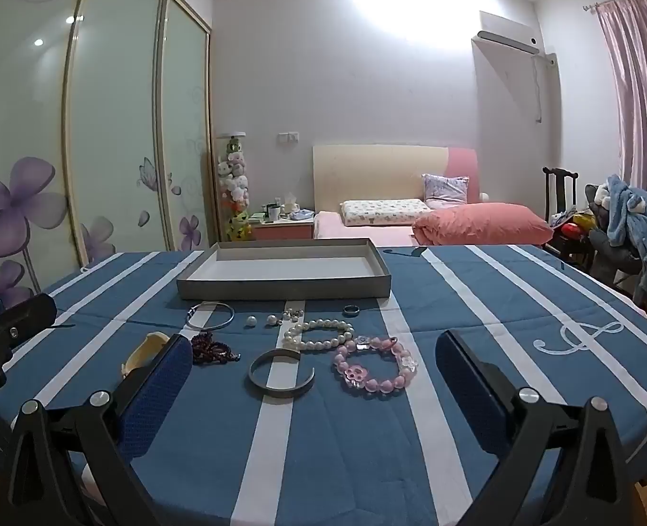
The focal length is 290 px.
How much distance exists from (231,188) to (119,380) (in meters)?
2.17

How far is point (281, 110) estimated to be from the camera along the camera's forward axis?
2221 millimetres

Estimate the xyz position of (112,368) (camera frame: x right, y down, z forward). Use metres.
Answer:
(-0.241, 0.125, 0.258)

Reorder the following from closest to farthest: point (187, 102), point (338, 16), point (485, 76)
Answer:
1. point (187, 102)
2. point (338, 16)
3. point (485, 76)

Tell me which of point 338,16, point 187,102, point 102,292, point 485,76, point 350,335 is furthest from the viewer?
point 485,76

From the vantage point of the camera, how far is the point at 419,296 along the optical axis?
425mm

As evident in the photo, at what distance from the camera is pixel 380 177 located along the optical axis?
92.07 inches

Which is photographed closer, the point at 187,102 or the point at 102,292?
the point at 102,292

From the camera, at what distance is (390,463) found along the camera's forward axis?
0.17 metres

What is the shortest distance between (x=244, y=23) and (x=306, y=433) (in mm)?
2943

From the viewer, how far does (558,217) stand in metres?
1.87

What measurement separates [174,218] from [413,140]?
199.5 centimetres

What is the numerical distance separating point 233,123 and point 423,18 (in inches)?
80.76

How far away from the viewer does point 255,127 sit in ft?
7.42

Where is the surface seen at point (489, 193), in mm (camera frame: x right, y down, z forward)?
(1593, -641, 2438)

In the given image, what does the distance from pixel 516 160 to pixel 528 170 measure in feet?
0.65

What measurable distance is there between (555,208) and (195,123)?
3223 mm

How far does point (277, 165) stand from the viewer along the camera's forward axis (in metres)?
2.38

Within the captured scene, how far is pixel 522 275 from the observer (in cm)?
46.9

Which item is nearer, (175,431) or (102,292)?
(175,431)

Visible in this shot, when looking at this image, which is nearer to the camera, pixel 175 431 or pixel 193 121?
pixel 175 431

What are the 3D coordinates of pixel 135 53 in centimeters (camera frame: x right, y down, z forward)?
(-103.3, -114.5, 105.4)

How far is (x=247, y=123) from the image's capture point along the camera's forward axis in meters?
2.25
